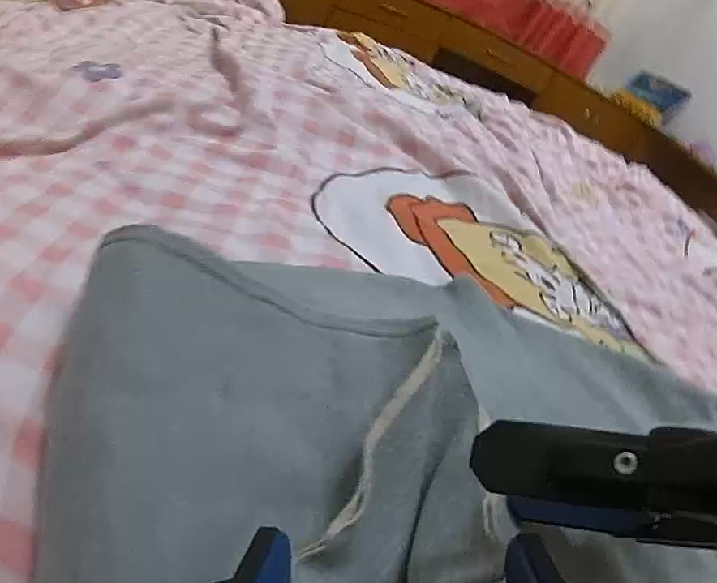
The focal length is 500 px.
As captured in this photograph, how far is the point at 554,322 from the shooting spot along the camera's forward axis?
1.076 feet

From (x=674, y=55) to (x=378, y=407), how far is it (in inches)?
127.98

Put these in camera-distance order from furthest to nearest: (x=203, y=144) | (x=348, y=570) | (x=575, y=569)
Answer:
(x=203, y=144), (x=575, y=569), (x=348, y=570)

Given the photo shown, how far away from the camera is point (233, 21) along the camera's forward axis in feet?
2.554

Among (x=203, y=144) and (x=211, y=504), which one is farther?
(x=203, y=144)

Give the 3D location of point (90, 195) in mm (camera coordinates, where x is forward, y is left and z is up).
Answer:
(278, 166, 69)

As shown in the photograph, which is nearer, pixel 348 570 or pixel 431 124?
pixel 348 570

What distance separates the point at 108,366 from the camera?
0.480 ft

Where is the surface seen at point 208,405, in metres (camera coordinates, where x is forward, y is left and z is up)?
(0.154, 0.049, -0.035)

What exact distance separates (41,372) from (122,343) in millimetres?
36

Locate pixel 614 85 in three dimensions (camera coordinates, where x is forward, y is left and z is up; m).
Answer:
(2.685, -1.545, 1.408)

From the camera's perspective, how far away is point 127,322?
15.5cm

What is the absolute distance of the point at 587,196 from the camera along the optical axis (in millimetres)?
708

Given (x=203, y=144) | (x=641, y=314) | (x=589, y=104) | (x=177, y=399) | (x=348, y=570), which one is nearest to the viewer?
(x=348, y=570)

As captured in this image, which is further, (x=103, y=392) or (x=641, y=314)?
(x=641, y=314)

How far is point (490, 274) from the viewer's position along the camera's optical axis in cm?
34.2

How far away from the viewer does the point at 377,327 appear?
209mm

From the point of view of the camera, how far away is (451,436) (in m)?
0.165

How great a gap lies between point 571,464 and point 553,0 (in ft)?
9.652

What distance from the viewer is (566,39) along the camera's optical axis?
2.390 m

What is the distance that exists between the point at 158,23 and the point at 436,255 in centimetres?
61.0

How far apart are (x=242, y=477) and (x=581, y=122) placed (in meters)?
2.629

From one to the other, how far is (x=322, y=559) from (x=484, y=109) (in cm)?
81.7
